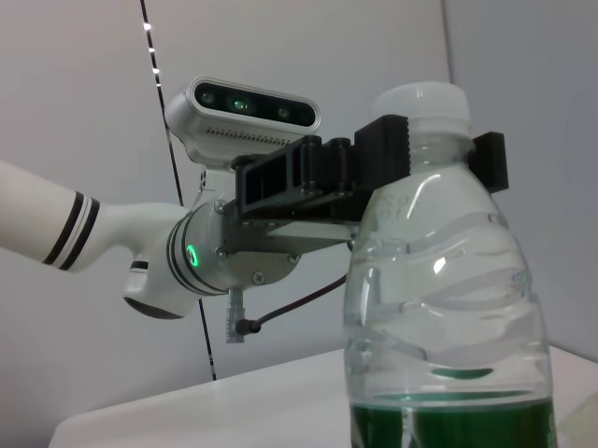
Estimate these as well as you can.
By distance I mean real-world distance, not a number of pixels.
| Distance (the spot at (15, 329), the spot at (421, 81)) | 62.6 cm |
| Distance (the spot at (142, 414), the spot at (121, 168)) | 30.6 cm |
| Distance (the spot at (498, 70), the spot at (303, 323)) | 42.4 cm |
| estimated depth of the spot at (121, 168) | 72.9 cm |
| the spot at (421, 81) behind the spot at (520, 61) (depth) | 14.0 cm |
